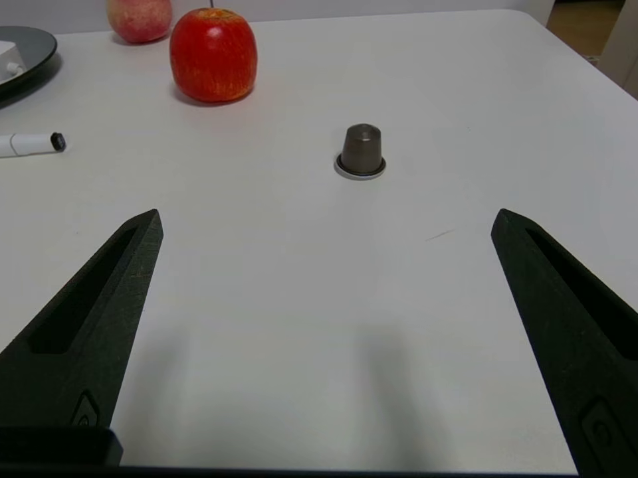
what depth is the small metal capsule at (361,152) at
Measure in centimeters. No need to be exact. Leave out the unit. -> 28
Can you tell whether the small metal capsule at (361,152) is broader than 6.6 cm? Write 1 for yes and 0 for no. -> 0
